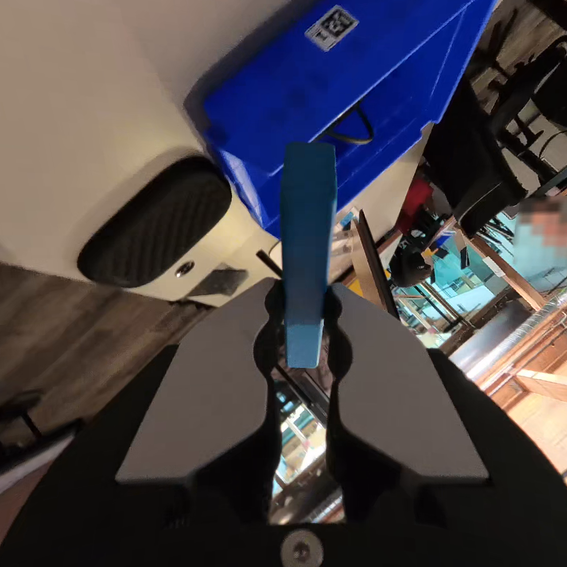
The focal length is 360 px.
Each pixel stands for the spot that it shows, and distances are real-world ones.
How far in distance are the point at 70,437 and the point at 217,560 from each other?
76.1cm

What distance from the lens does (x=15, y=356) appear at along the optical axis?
5.541 feet

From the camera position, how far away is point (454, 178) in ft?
3.870

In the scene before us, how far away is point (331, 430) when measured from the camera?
70mm

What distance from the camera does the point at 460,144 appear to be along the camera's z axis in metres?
1.034

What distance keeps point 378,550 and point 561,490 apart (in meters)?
0.036

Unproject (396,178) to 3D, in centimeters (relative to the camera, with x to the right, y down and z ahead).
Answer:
(37.3, -33.7, 115.6)

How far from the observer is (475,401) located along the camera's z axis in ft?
0.245

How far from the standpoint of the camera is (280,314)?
0.418ft

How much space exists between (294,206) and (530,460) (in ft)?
0.250

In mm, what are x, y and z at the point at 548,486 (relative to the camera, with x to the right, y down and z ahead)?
(47, 36, 57)

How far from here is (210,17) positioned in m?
0.282

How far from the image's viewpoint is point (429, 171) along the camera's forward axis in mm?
4140

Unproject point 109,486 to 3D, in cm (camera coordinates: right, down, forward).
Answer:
(-3.0, 3.6, 6.3)

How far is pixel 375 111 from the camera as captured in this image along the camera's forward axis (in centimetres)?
51.4
